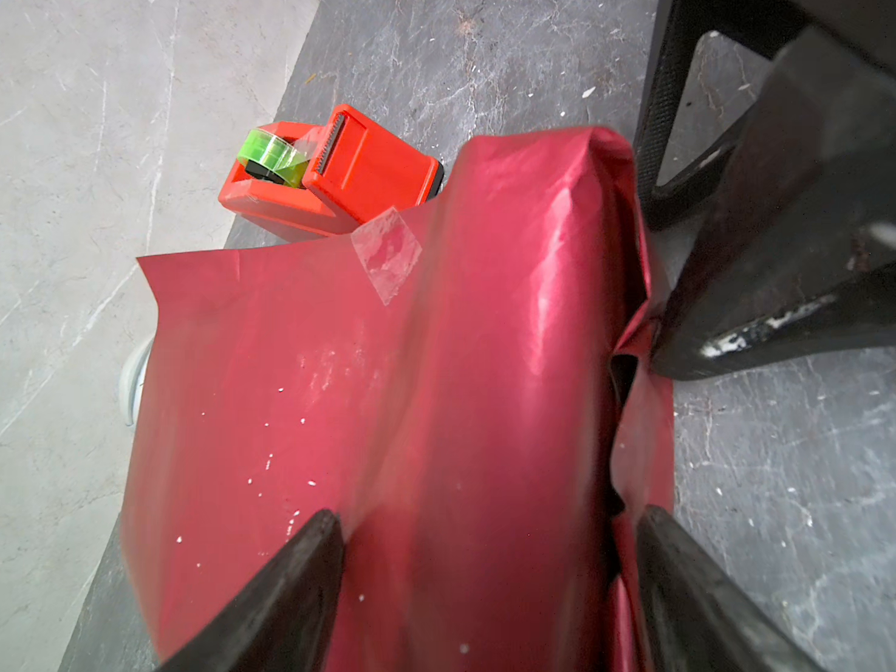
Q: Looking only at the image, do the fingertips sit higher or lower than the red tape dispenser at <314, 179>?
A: Lower.
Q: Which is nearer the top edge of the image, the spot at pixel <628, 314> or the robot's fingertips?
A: The spot at pixel <628, 314>.
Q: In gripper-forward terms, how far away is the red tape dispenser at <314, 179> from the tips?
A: 14.4 cm.
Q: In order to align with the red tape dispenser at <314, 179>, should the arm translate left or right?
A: Left.
